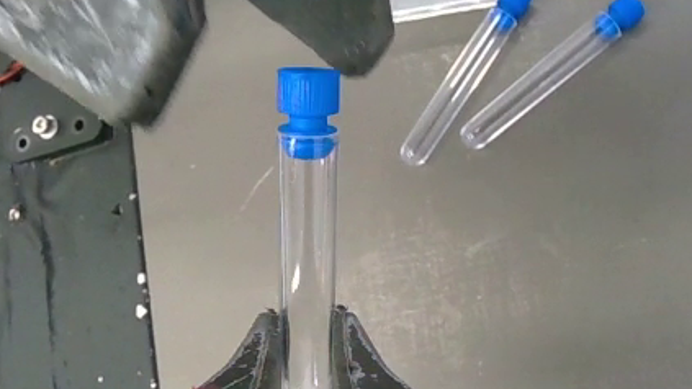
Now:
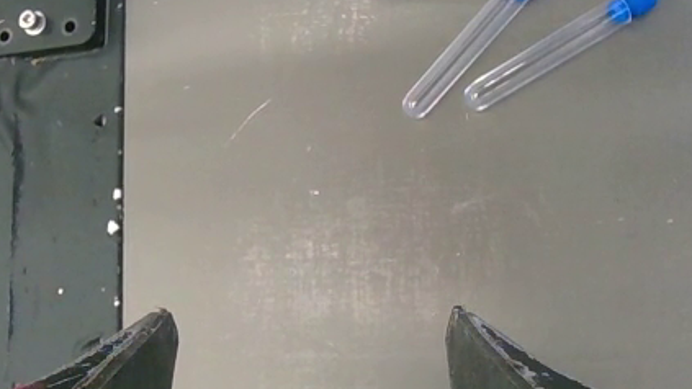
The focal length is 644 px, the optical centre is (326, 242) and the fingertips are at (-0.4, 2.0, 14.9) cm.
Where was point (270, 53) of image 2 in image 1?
[267, 123]
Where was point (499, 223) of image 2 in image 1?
[516, 260]
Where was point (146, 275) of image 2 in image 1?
[176, 354]
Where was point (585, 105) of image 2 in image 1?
[587, 128]
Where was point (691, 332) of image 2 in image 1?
out of view
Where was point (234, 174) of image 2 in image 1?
[248, 244]
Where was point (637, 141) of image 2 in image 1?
[647, 157]
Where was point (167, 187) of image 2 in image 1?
[186, 265]
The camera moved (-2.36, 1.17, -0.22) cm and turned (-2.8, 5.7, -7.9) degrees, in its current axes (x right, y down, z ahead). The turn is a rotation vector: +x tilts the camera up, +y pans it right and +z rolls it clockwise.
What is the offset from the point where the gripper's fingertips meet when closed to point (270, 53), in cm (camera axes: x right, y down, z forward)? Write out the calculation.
In image 1: (267, 123)
Lens distortion: small
With the camera's turn undone = (267, 123) rotated by (2.8, -5.7, 7.9) degrees = (220, 77)
Parallax in x = 220 − 270 = -50 px
Pixels from centre = 220 − 326 = -106 px
Depth = (focal length × move right − pixels from centre × move ahead) ÷ parallax = (644 × (-2.36) − (-106) × (-0.22)) ÷ (-50) = (-1519.84 − 23.32) ÷ (-50) = -1543.16 ÷ (-50) = 30.9 cm
Right of the camera = (x − centre x) × depth ÷ focal length = (270 − 326) × 30.9 ÷ 644 = -2.7 cm
Down from the camera = (y − centre y) × depth ÷ focal length = (53 − 242) × 30.9 ÷ 644 = -9.1 cm
From the fingertips = (right, down, depth) − fingertips = (-2.7, -9.1, 30.9) − (-0.4, 2.0, 14.9) = (-2.3, -11.1, 16.0) cm
Would the fingertips close on that exact spot? no
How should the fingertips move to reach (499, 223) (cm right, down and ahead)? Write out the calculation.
In image 1: (516, 260)
Lens distortion: small
With the camera's turn undone = (516, 260) rotated by (2.8, -5.7, 7.9) degrees = (446, 250)
Parallax in x = 446 − 499 = -53 px
Pixels from centre = 446 − 326 = 120 px
Depth = (focal length × move right − pixels from centre × move ahead) ÷ parallax = (644 × (-2.36) − 120 × (-0.22)) ÷ (-53) = (-1519.84 − (-26.4)) ÷ (-53) = -1493.44 ÷ (-53) = 28.2 cm
Right of the camera = (x − centre x) × depth ÷ focal length = (499 − 326) × 28.2 ÷ 644 = 7.6 cm
Down from the camera = (y − centre y) × depth ÷ focal length = (223 − 242) × 28.2 ÷ 644 = -0.8 cm
From the fingertips = (right, down, depth) − fingertips = (7.6, -0.8, 28.2) − (-0.4, 2.0, 14.9) = (8.0, -2.8, 13.3) cm
Would the fingertips close on that exact spot? no
